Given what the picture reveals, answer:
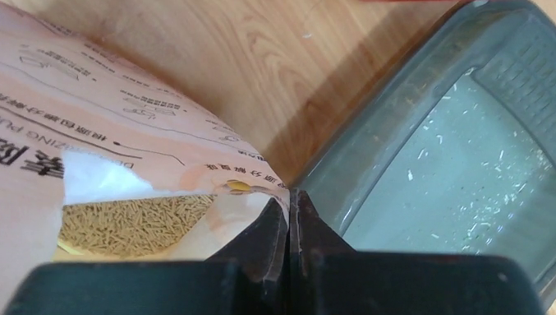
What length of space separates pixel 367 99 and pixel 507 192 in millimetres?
232

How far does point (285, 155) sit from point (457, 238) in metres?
0.21

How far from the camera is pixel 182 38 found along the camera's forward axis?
11.03 inches

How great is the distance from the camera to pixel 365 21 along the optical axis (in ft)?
0.99

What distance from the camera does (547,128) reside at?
0.925 ft

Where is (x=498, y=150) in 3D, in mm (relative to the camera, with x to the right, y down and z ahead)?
(229, -7, 357)

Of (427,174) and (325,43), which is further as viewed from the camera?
(427,174)

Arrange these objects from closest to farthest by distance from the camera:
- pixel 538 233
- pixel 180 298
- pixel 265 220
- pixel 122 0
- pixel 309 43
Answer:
pixel 180 298 < pixel 265 220 < pixel 122 0 < pixel 309 43 < pixel 538 233

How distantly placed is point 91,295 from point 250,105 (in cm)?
27.6

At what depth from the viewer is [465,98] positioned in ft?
1.10

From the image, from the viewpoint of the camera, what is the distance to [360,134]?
24.7cm

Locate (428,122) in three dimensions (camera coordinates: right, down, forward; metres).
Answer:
(0.145, -0.034, 0.334)

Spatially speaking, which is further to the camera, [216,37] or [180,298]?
[216,37]

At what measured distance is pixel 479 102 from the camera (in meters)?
0.34

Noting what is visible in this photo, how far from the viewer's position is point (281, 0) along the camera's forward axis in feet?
0.94

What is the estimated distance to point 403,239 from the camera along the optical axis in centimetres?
36.4

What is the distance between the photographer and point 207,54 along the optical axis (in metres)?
0.29

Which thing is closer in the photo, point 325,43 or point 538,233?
point 325,43

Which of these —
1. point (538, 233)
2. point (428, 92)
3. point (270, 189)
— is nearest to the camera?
point (270, 189)

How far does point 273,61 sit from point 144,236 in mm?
175

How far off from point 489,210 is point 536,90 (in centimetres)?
15.5

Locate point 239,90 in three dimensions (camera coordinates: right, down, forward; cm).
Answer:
(-3.2, -5.7, 29.8)

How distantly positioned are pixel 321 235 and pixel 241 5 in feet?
0.79
